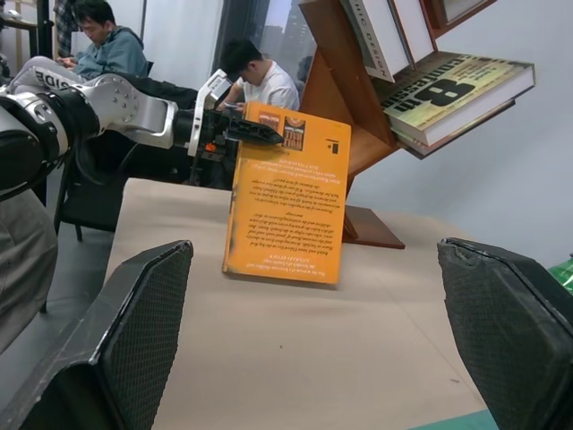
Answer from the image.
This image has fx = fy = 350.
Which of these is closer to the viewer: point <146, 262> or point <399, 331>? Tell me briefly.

Point <146, 262>, it seems.

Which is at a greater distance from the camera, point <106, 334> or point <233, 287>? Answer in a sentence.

Point <233, 287> is the more distant one.

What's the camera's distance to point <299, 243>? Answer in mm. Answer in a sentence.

It's about 479 mm away.

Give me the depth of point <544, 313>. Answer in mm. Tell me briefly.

Looks like 61 mm.

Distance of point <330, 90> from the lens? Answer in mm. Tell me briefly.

664 mm.

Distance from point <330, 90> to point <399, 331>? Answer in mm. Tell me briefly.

About 447 mm.

